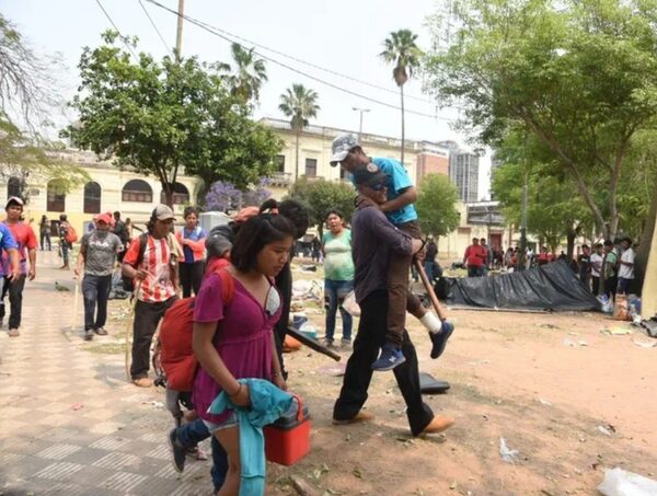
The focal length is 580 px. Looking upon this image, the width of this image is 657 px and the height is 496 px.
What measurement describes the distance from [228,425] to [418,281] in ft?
48.5

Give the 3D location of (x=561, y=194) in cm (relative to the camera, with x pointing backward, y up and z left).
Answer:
(-2767, 256, -1108)

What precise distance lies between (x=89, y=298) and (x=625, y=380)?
6.40 meters

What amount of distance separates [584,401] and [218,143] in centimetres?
1075

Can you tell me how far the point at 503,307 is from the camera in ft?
41.2

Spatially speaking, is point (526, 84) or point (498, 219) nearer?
point (526, 84)

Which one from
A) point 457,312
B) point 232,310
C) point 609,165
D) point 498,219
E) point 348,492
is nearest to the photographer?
point 232,310

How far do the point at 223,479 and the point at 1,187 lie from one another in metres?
43.7

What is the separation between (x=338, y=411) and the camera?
3980 millimetres

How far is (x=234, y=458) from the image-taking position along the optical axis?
2195 mm

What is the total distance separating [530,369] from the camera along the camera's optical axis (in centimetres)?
658

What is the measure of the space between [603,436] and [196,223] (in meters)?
4.69

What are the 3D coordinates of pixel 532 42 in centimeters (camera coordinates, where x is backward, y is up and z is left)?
(-1249, 443, -439)

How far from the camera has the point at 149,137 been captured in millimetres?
12547

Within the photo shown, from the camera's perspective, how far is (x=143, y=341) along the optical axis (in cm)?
530

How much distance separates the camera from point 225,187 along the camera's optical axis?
1631 centimetres

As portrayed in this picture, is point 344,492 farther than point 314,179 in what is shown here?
No

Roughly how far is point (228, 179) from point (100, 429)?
11.0 meters

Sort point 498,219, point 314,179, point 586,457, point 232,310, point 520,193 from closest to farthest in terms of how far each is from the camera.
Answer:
point 232,310
point 586,457
point 520,193
point 314,179
point 498,219

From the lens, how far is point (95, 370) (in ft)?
18.9

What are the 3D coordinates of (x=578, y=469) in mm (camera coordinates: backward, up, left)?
(-3561, -1355, -1533)

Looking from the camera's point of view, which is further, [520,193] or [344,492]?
[520,193]

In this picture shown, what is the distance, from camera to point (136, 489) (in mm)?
3145
